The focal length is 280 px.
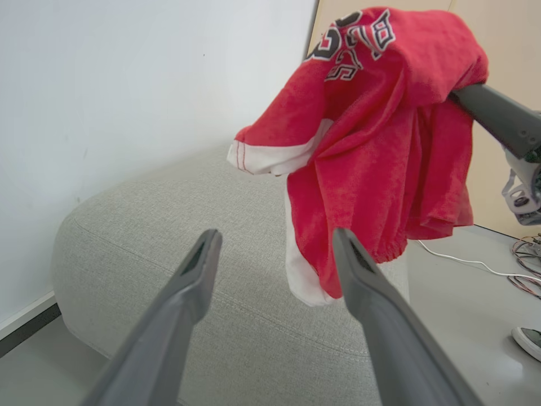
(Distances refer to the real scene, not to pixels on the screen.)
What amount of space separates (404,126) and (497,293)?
109.8cm

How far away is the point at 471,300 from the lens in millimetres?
873

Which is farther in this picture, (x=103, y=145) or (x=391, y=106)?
(x=103, y=145)

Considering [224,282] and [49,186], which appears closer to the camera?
[224,282]

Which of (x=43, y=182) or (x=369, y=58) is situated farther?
(x=43, y=182)

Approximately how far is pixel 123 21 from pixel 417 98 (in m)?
0.597

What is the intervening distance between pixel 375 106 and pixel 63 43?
53.0cm

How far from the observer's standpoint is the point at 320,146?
0.526 ft

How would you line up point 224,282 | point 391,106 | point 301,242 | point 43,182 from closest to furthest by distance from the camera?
point 391,106 → point 301,242 → point 224,282 → point 43,182

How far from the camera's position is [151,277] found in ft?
1.180

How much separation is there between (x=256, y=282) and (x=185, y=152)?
598mm

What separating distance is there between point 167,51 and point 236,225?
19.39 inches

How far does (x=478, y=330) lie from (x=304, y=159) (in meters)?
0.916

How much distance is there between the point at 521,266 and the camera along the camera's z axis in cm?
108.1

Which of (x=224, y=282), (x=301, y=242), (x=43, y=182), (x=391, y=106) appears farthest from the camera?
(x=43, y=182)

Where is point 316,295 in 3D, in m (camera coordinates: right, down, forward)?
(0.033, 0.066, 0.199)

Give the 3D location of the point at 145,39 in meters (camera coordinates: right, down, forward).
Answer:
(-0.270, -0.351, 0.570)

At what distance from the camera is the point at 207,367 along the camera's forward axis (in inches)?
13.62

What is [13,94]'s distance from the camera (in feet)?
1.268

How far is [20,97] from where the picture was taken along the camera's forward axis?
396mm

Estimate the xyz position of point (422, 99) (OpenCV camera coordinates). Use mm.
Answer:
(79, -54, 142)

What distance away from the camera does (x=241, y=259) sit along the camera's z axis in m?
0.367

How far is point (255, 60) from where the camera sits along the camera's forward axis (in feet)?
3.398
